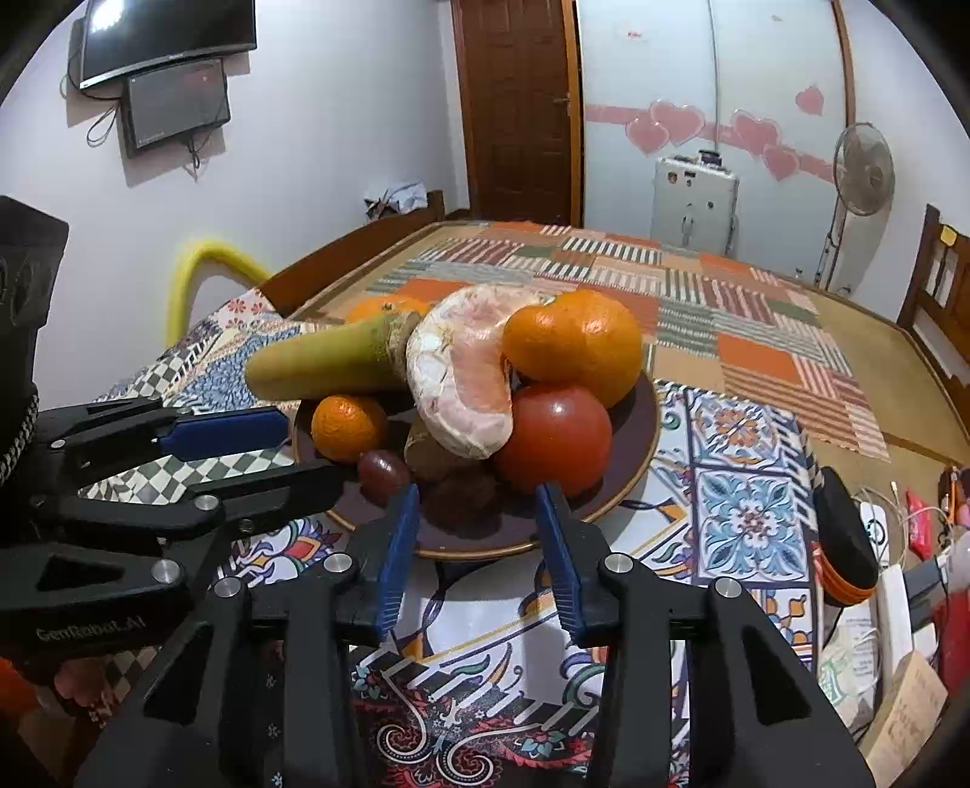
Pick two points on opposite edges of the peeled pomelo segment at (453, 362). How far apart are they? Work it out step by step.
Real span ≈ 4.1 cm
Opposite edges: (406, 352), (508, 375)
Span in pixels = sqrt((508 - 406)^2 + (375 - 352)^2) = 105 px
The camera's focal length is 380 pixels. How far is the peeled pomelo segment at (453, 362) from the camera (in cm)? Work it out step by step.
Distance = focal length * real span / span in pixels = 380 * 4.1 / 105 = 14.8 cm
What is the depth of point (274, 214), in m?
1.240
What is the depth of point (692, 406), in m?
0.207
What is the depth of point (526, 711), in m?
0.098
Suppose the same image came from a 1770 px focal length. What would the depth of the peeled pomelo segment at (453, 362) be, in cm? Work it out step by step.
Distance = focal length * real span / span in pixels = 1770 * 4.1 / 105 = 69.1 cm
